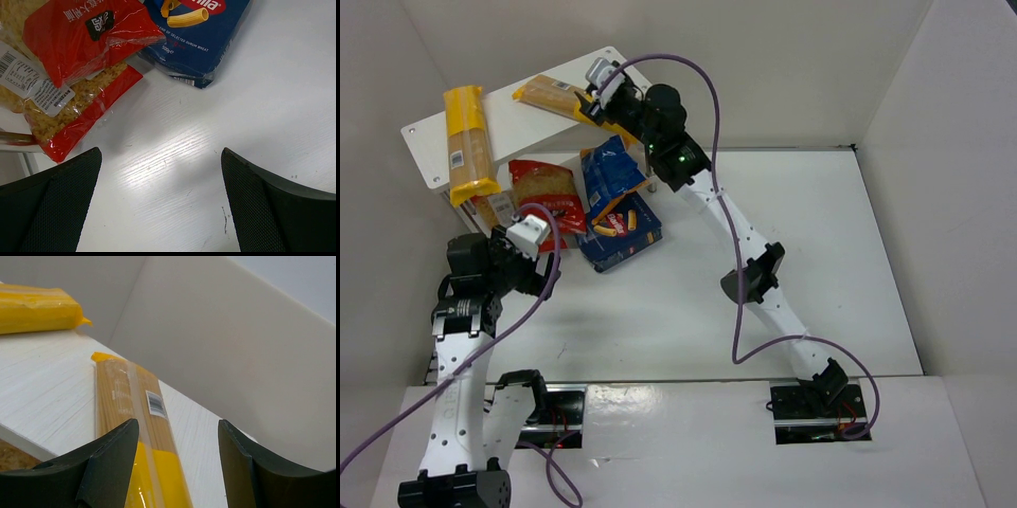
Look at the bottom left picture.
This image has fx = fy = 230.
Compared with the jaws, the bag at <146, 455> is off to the left.
